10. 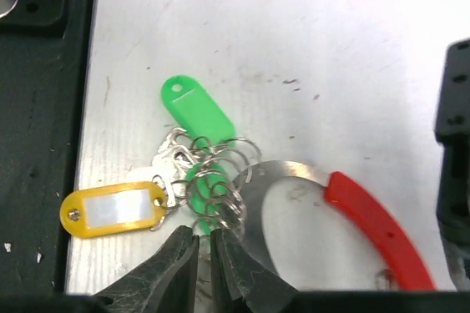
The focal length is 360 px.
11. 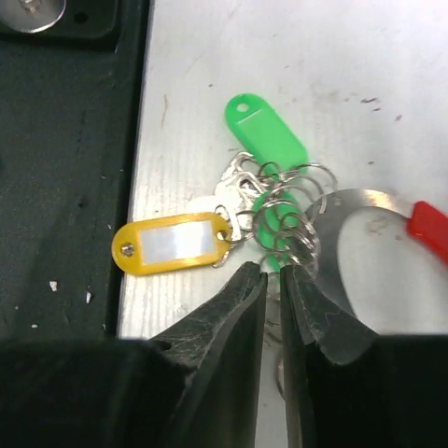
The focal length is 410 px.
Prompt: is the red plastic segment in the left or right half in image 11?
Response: Right.

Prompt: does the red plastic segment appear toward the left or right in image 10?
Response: Right.

